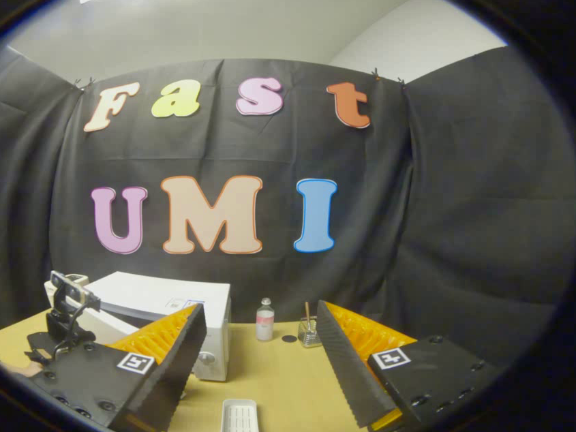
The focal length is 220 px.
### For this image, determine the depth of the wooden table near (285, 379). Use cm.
Approx. 46.8 cm.

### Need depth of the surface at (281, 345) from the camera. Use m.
Approx. 0.654 m.

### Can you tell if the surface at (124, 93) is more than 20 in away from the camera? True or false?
True.

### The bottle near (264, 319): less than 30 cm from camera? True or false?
False.

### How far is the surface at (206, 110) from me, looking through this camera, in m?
Approx. 0.755 m.

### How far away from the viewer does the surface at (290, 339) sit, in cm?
Approx. 69.7 cm.

